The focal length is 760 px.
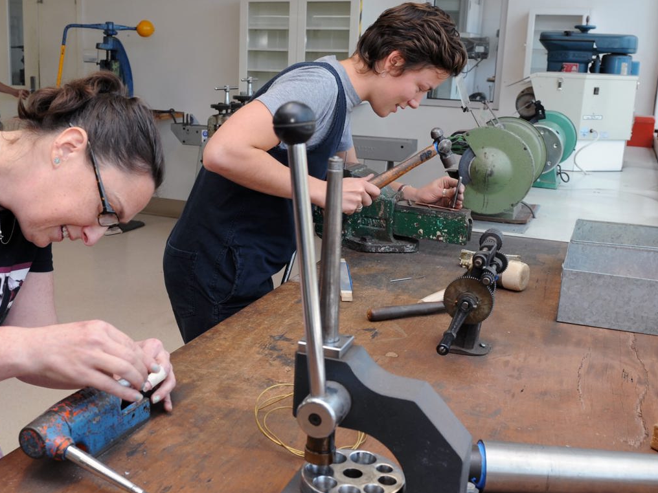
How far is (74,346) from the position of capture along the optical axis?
85 cm

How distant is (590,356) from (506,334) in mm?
156

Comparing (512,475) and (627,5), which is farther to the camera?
(627,5)

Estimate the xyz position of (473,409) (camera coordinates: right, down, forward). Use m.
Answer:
(0.21, 0.24, 1.13)

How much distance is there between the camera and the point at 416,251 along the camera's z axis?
208 cm

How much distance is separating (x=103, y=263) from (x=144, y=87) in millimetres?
2066

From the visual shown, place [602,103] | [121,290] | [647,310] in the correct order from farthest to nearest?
[121,290] → [602,103] → [647,310]

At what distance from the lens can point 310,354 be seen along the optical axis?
2.41ft

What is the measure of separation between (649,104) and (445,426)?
4782 millimetres

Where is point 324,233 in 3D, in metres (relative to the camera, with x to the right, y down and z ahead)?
(-0.01, -0.01, 0.71)

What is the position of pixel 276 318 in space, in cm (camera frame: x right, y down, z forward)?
(-10, 14, 144)

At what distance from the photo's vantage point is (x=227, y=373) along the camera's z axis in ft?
3.87

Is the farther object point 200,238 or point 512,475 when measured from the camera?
point 200,238

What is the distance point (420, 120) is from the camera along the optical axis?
18.0ft

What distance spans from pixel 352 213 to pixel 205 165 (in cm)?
57

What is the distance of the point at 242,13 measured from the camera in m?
5.47

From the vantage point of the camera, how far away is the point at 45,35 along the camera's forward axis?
6206mm

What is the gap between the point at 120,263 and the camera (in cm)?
473

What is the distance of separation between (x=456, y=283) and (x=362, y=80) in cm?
59

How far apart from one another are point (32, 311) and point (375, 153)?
401cm

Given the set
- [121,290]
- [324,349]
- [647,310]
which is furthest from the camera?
[121,290]

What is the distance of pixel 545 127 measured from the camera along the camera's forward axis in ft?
9.51
